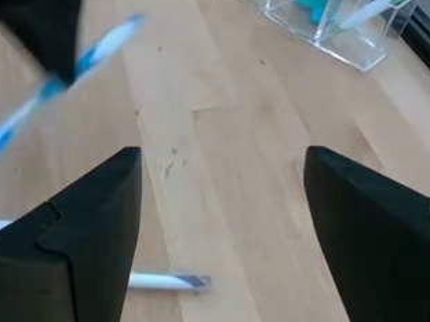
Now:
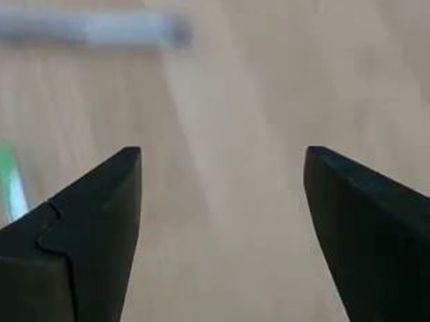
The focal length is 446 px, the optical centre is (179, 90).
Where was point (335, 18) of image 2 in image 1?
hidden
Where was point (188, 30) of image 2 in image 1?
[206, 280]
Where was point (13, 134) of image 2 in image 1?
out of view
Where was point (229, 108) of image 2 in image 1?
out of view
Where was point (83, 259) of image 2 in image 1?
on the gripper
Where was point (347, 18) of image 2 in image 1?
hidden
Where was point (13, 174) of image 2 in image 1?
out of view
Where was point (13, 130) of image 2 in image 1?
out of view
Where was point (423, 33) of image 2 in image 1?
hidden
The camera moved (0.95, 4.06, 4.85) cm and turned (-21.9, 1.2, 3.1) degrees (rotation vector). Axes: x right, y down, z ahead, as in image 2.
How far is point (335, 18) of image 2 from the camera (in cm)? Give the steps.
In image 1: hidden, so can't triangulate
Estimated depth ≈ 26.9 cm
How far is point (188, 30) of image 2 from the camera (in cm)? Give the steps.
In image 1: (206, 280)
Lens distortion: small
With the camera's turn undone = (206, 280) rotated by (21.9, -1.2, -3.1) degrees = (200, 98)
Shift in y = 98 - 30 = 68 px
Pixels from centre = 98 - 90 = 8 px
Depth = (focal length · move down - pixels from centre · move ahead) / shift = (446 · 4.06 - 8 · 4.85) / 68 = (1810.76 - 38.8) / 68 = 1771.96 / 68 = 26.1 cm
